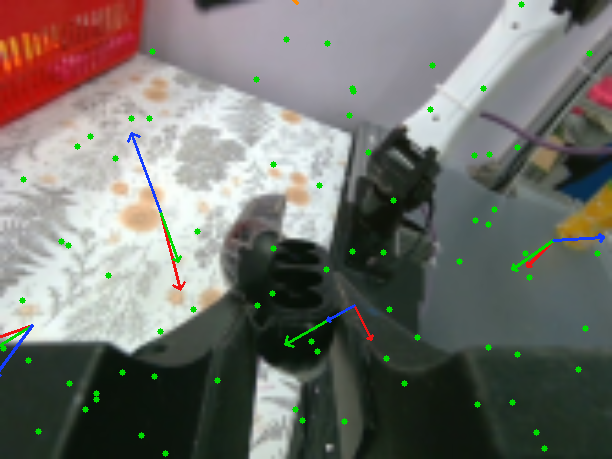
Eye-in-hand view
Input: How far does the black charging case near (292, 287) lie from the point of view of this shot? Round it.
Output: 12 centimetres
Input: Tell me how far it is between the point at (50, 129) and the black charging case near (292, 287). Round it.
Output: 54 centimetres
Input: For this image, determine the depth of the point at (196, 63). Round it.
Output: 74 centimetres
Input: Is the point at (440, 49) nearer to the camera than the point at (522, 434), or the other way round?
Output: The point at (522, 434)
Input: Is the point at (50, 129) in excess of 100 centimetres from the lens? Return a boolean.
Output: False
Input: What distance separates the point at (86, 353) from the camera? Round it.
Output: 3 centimetres
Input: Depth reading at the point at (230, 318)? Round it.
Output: 9 centimetres
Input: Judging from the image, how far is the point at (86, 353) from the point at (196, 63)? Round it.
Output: 81 centimetres
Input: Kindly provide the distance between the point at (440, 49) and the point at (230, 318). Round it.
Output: 70 centimetres
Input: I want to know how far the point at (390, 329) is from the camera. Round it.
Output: 9 centimetres
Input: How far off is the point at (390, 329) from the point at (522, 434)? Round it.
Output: 6 centimetres
